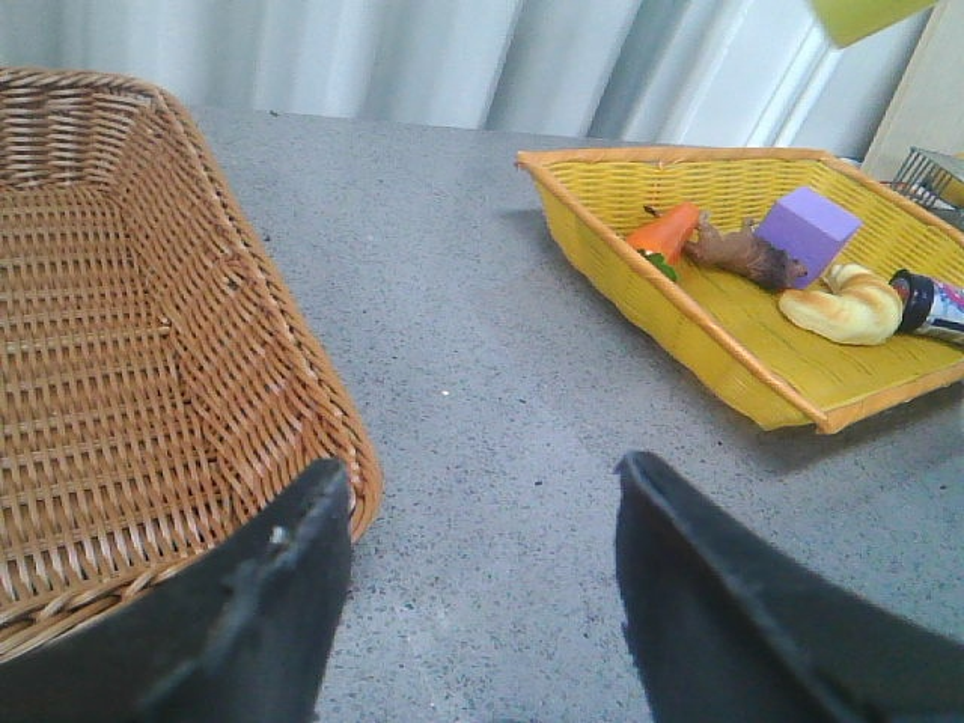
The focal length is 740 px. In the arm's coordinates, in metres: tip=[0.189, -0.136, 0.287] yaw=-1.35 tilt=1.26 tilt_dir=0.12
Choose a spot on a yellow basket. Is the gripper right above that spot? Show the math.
Yellow basket: pixel (774, 380)
Where the gripper would land: below the picture
Offset right in the picture ≈ 0.209 m
Offset up in the picture ≈ 0.227 m
Picture right, in the arm's axes = (cos(yaw), sin(yaw)) = (cos(-1.35), sin(-1.35)) = (0.219, -0.976)
Picture up, in the arm's axes = (-sin(yaw), cos(yaw)) = (0.976, 0.219)
Move = offset right × picture right + offset up × picture up = 0.209 × (0.219, -0.976) + 0.227 × (0.976, 0.219) = (0.267, -0.154) m
Target = tip + move = (0.189, -0.136) + (0.267, -0.154) = (0.456, -0.290) m
Length of the move = √(0.267² + (-0.154)²) = 0.308 m
Lined up (within 0.02 m)? 0.308 ≥ 0.02, so no
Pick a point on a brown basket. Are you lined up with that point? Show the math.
Brown basket: pixel (172, 390)
Where the gripper would land: below the picture
Offset right in the picture ≈ -0.085 m
Offset up in the picture ≈ 0.170 m
Picture right, in the arm's axes = (cos(yaw), sin(yaw)) = (cos(-1.35), sin(-1.35)) = (0.219, -0.976)
Picture up, in the arm's axes = (-sin(yaw), cos(yaw)) = (0.976, 0.219)
Move = offset right × picture right + offset up × picture up = -0.085 × (0.219, -0.976) + 0.170 × (0.976, 0.219) = (0.147, 0.120) m
Target = tip + move = (0.189, -0.136) + (0.147, 0.120) = (0.336, -0.016) m
Length of the move = √(0.147² + 0.120²) = 0.190 m
Lined up (within 0.02 m)? 0.190 ≥ 0.02, so no
